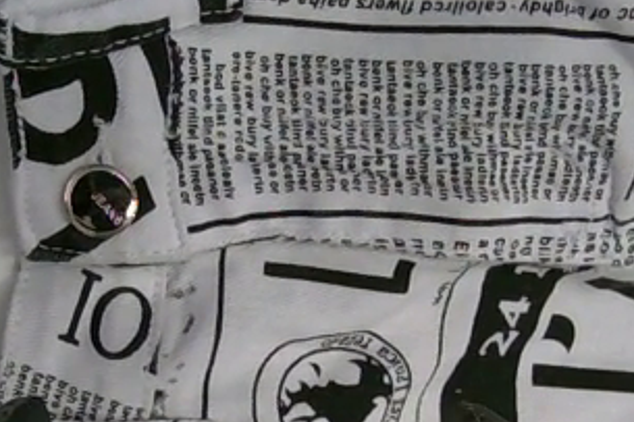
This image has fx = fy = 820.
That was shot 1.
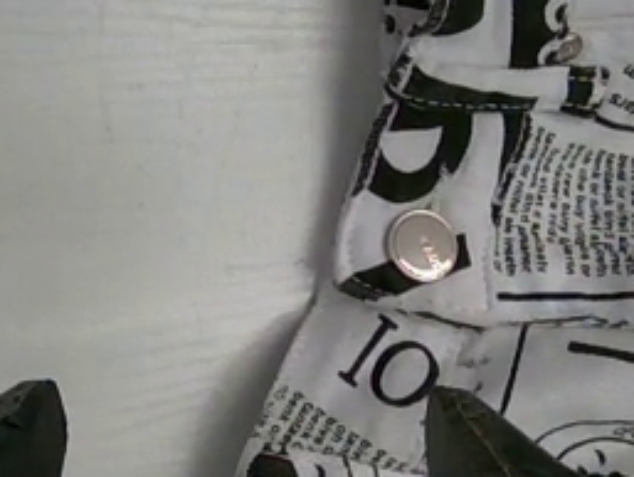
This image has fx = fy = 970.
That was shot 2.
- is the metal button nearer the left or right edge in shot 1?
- Left
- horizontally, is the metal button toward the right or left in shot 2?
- Right
